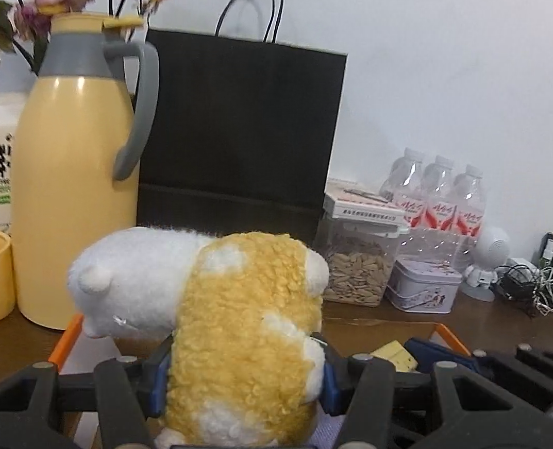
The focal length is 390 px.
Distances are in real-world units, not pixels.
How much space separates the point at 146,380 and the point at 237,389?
0.085ft

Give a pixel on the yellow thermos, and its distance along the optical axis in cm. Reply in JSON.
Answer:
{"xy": [79, 191], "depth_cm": 31.1}

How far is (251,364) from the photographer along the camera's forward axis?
104mm

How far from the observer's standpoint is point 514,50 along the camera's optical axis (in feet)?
1.883

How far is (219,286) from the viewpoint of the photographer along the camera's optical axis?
12.8 centimetres

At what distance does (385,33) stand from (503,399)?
59.9cm

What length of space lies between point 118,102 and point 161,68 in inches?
5.37

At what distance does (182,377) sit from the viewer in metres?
0.104

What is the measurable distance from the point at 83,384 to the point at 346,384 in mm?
72

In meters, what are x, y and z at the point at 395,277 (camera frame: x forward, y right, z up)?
(0.552, 0.177, -0.077)

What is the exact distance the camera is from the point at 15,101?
1.216ft

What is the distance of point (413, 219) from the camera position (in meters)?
0.585

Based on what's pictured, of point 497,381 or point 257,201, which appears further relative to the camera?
point 257,201

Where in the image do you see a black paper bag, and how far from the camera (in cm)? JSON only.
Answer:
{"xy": [244, 130], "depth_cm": 46.1}

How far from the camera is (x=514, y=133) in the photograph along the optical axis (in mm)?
622

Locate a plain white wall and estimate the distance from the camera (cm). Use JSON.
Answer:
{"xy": [455, 32], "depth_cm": 55.6}

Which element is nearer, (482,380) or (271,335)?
(482,380)

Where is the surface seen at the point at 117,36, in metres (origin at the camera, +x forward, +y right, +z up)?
(0.307, -0.144, 0.179)

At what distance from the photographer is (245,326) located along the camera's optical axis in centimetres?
11.3

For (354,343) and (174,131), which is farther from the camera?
(174,131)
